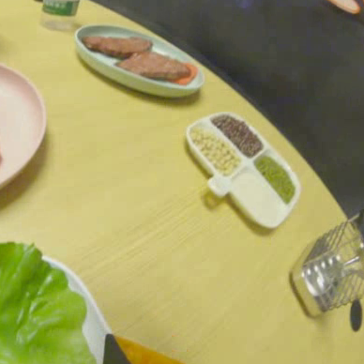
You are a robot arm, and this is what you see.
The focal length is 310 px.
Operator: The surface at [186, 94] from the surface at [170, 341], distance? Roughly is fine.
Robot: 13 inches
Operator: Which has the larger distance to the camera, the surface at [161, 221] or the surface at [290, 242]?
Robot: The surface at [290, 242]
Operator: I need to know: is the surface at [231, 259] over 30 inches from the camera? Return a boolean.
Robot: False
